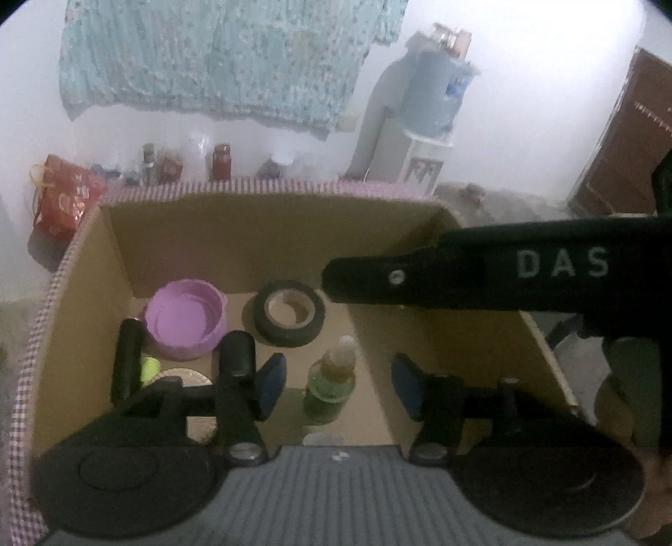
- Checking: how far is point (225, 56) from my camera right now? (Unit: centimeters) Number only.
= 92.1
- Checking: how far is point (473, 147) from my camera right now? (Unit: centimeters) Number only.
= 165.7
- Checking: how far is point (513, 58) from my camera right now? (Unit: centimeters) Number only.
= 121.3
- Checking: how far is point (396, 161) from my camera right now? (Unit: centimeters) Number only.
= 136.8
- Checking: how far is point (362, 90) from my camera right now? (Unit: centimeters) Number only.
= 123.7
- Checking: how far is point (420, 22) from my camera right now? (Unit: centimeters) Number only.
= 102.1
